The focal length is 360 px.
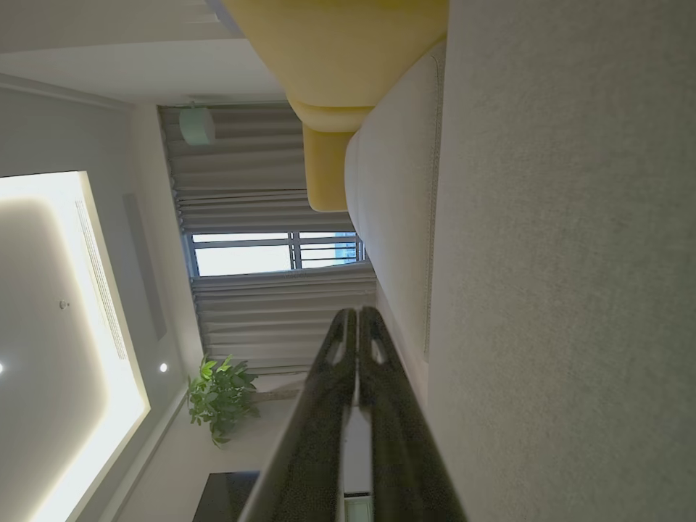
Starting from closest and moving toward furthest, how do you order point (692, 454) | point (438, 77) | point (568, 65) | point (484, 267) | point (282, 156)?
point (692, 454) < point (568, 65) < point (484, 267) < point (438, 77) < point (282, 156)

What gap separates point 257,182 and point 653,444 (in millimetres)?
3818

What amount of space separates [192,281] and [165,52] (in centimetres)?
262.3

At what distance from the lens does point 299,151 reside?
3.627 m

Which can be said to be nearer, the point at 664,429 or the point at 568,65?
the point at 664,429

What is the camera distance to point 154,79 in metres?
2.351

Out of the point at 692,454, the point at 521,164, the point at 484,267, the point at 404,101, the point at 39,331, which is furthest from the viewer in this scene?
the point at 39,331

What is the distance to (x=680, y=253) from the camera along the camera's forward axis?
4.48 inches

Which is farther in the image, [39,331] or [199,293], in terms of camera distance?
[199,293]

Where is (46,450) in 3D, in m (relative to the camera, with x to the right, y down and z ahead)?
(-2.012, 1.256, 2.227)

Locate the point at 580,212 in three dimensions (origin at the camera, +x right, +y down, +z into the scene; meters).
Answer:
(0.104, -0.022, 0.159)

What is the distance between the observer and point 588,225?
154 millimetres

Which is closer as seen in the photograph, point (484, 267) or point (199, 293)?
point (484, 267)

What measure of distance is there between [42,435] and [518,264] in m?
3.118

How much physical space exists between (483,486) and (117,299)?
3.445m

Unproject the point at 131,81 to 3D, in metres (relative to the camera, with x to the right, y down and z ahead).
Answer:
(-1.401, -1.161, 2.380)

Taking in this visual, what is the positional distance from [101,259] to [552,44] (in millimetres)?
3395

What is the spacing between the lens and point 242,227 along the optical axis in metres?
3.830

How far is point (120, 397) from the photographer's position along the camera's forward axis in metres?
3.037

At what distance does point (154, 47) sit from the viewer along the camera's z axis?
169.2 cm

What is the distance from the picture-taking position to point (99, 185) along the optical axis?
297.3cm

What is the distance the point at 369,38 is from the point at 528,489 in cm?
65.7

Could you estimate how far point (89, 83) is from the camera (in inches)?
92.66
